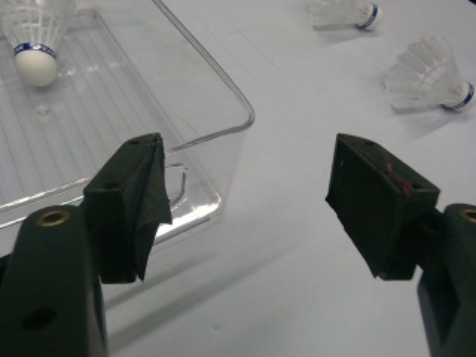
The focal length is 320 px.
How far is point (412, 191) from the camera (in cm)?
7.7
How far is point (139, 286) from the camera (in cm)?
16.6
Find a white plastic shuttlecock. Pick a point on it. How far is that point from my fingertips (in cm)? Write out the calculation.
Where the fingertips would meet: pixel (246, 164), depth ≈ 10.8 cm
White plastic shuttlecock: pixel (426, 84), depth ≈ 30.0 cm
Ahead = object depth - fingertip depth = 30.0 - 10.8 = 19.2 cm
Right of the fingertips ≈ 17.7 cm
Down from the fingertips ≈ -8.4 cm
Straight-line distance = √(ahead² + right² + down²) = √(19.2² + 17.7² + (-8.4)²) = 27.4 cm
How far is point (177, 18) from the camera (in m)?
0.326
